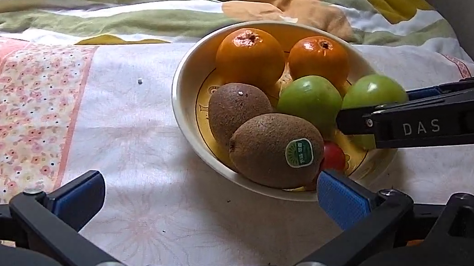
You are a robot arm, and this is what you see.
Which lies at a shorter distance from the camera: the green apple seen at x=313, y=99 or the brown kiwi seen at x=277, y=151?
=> the brown kiwi
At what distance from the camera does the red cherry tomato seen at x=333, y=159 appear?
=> 23.9 cm
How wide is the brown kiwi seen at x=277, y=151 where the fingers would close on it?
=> 6.2 cm
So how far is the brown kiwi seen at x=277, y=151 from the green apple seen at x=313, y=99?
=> 6.7 cm
